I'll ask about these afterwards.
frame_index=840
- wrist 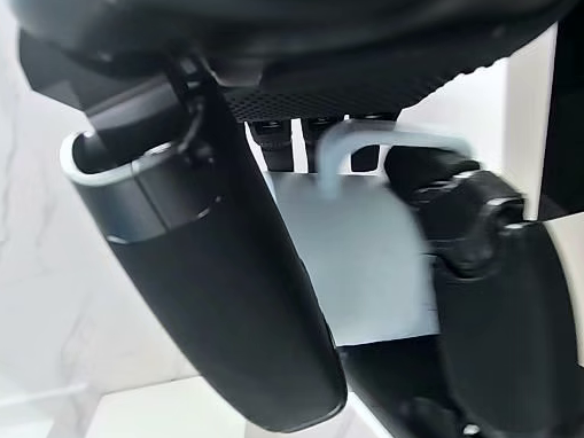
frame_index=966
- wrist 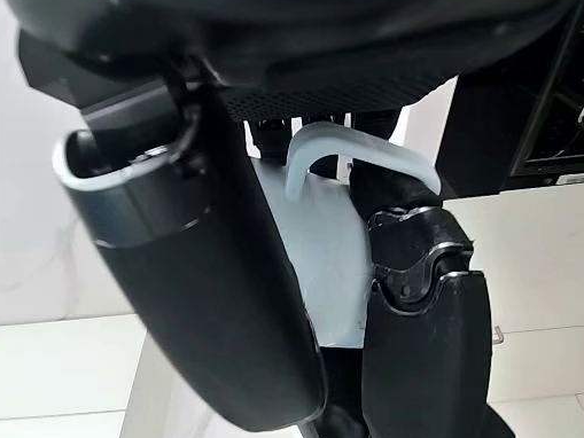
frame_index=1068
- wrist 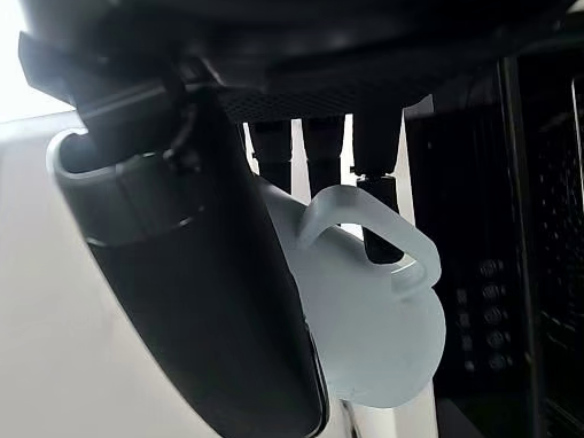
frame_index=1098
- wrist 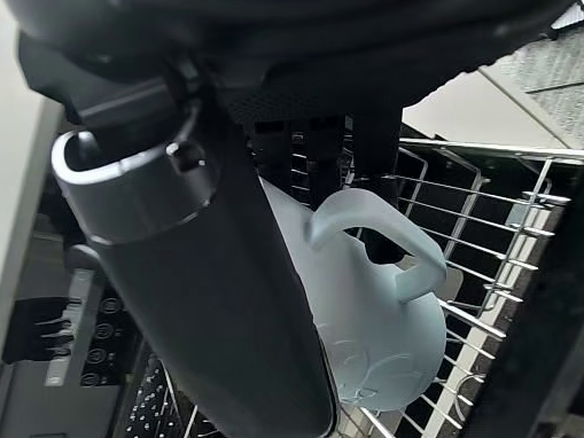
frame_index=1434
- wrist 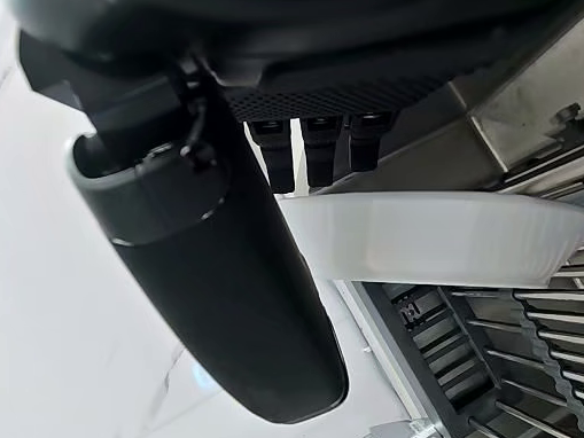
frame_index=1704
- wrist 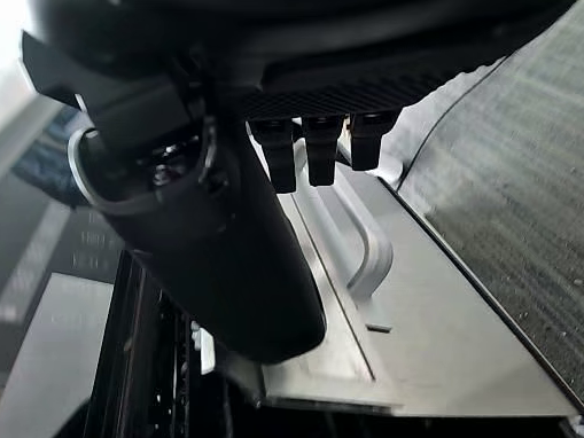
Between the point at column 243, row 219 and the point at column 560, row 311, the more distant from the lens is the point at column 560, row 311.
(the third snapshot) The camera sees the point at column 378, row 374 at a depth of 13.2 centimetres.
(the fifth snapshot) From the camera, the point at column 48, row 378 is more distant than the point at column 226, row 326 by 37.1 centimetres.
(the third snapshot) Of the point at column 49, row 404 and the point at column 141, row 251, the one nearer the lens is the point at column 141, row 251.
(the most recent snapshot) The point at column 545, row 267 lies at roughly 62.2 centimetres from the camera.
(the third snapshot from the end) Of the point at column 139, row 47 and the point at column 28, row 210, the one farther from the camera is the point at column 28, row 210.
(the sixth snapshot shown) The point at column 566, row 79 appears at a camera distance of 69.2 centimetres.
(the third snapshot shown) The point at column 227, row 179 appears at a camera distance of 6.2 centimetres.
